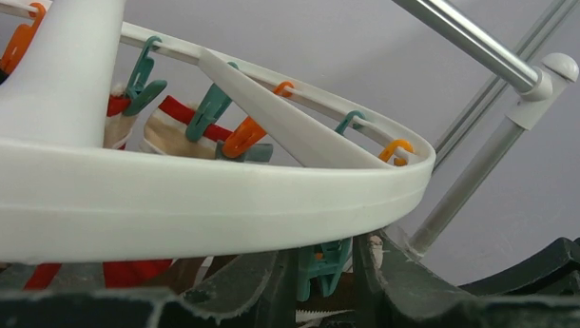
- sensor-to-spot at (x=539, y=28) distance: 73.0 cm
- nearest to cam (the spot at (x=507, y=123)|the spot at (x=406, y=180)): the spot at (x=406, y=180)
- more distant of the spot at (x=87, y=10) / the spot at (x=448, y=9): the spot at (x=448, y=9)
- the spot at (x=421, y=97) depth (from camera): 73.8 cm
